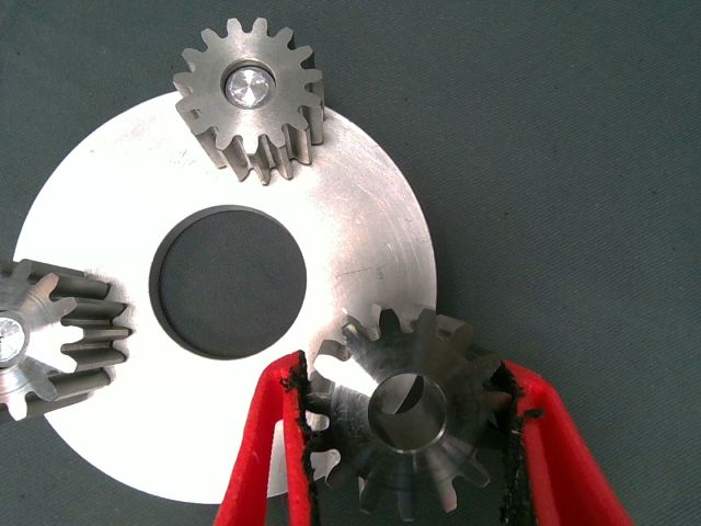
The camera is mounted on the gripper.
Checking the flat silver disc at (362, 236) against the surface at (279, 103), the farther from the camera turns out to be the flat silver disc at (362, 236).
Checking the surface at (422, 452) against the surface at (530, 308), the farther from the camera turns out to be the surface at (530, 308).
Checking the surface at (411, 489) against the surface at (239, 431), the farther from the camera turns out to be the surface at (239, 431).
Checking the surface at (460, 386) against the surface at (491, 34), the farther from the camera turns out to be the surface at (491, 34).
